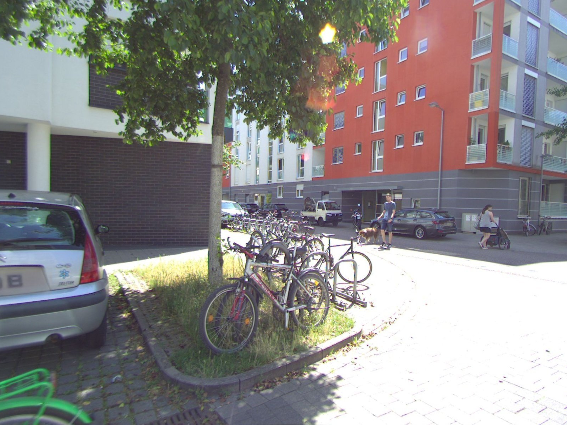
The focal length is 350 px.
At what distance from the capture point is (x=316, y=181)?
31.9m

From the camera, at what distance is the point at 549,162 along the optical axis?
22.4 m

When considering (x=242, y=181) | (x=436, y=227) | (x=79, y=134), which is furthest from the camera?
(x=242, y=181)

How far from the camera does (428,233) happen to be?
58.0 ft

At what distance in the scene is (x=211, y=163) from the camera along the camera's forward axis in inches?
205

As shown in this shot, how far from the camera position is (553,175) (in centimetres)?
2437

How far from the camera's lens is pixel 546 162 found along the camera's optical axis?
2206 centimetres

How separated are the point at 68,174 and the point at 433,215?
578 inches

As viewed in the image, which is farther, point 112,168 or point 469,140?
point 469,140

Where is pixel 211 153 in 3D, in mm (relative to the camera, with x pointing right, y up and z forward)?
(-1070, 836, 5191)

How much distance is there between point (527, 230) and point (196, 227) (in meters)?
19.3

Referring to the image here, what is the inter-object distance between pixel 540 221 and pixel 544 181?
5800 mm

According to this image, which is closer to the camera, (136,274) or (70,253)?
(70,253)

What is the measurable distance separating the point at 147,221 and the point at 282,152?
27713 mm

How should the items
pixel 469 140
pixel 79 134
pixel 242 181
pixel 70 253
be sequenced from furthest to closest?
pixel 242 181 > pixel 469 140 > pixel 79 134 > pixel 70 253

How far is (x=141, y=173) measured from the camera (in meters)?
10.3

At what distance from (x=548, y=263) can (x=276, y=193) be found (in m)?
30.7

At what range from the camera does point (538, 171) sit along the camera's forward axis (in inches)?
863

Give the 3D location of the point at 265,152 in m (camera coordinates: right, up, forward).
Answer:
(-2.11, 6.66, 40.65)

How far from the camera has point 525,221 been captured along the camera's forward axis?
20.0m

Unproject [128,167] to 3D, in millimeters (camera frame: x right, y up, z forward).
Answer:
(-4502, 1266, 10230)

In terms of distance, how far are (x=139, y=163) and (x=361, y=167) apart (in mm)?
19593

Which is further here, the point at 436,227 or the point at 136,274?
the point at 436,227
